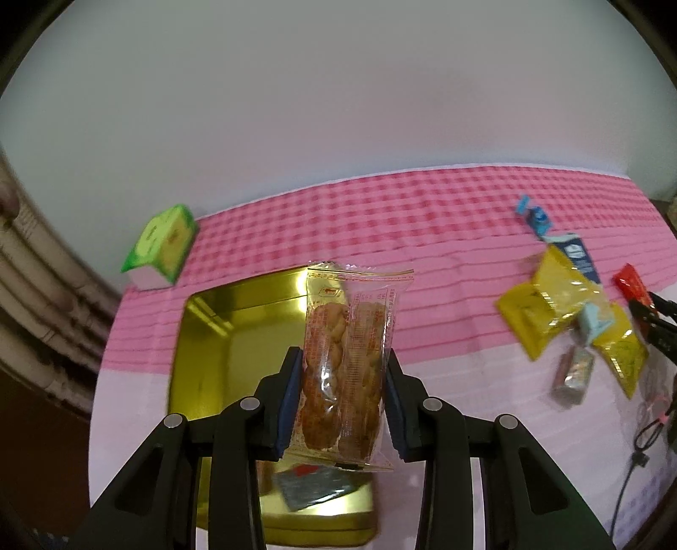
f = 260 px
1. Depth to the green box @ (163,243), please.
[A] 16.2 centimeters
[B] 32.6 centimeters
[C] 65.8 centimeters
B
2. Depth to the spot at pixel (481,383), please.
[A] 19.1 centimeters
[B] 37.8 centimeters
[C] 75.1 centimeters
[D] 9.6 centimeters
A
3. Depth to the open gold tin @ (203,339), please.
[A] 26.2 centimeters
[B] 49.5 centimeters
A
4. Depth to the dark wrapped snack @ (313,489), please.
[A] 3.1 centimeters
[B] 6.8 centimeters
[C] 1.4 centimeters
[D] 14.7 centimeters
D
5. Depth to the spot at pixel (173,380), please.
[A] 36.1 centimeters
[B] 65.4 centimeters
[C] 20.0 centimeters
C
6. Depth to the spot at pixel (326,476), please.
[A] 15.2 centimeters
[B] 8.8 centimeters
A
